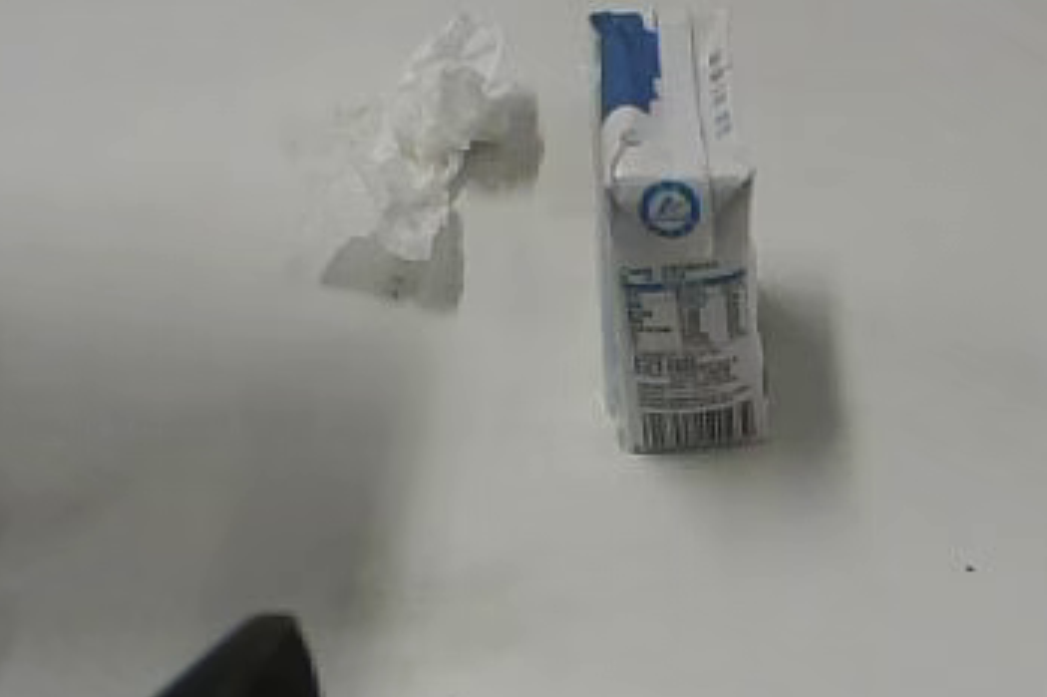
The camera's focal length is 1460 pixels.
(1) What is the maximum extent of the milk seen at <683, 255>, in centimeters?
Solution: 10.9 centimetres
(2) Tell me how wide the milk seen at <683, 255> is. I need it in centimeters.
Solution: 3.3 centimetres
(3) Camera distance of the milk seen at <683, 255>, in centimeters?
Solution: 32.0 centimetres
